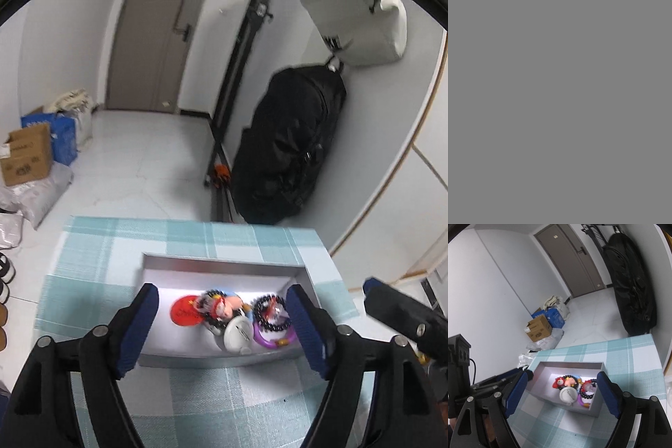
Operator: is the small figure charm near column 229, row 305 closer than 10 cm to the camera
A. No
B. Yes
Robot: A
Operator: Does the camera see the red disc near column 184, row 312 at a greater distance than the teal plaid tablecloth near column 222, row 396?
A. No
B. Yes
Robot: B
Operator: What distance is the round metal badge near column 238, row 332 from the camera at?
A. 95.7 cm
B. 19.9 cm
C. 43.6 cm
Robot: B
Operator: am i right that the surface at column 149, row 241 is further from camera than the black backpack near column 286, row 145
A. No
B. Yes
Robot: A
